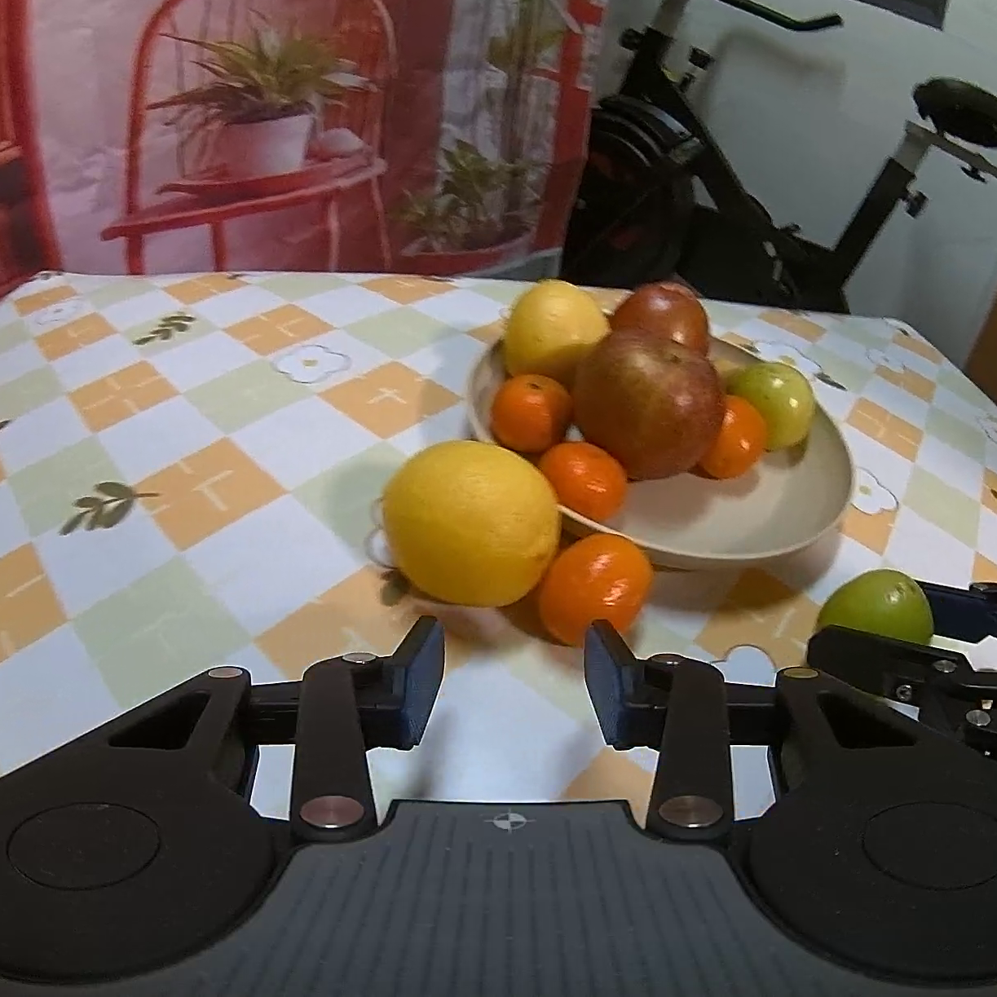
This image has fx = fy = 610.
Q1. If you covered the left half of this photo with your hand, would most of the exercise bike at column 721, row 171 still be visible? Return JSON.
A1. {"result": "yes"}

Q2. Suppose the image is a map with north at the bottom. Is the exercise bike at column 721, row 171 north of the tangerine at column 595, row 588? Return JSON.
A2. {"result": "no"}

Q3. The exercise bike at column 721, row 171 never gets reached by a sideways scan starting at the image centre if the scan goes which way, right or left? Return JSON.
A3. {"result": "left"}

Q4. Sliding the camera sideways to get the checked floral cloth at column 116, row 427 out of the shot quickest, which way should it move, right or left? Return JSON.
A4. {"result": "right"}

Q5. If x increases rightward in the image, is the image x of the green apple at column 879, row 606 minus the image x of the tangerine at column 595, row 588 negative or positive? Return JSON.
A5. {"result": "positive"}

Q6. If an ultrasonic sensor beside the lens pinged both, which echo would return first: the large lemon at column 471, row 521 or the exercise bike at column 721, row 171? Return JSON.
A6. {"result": "the large lemon"}

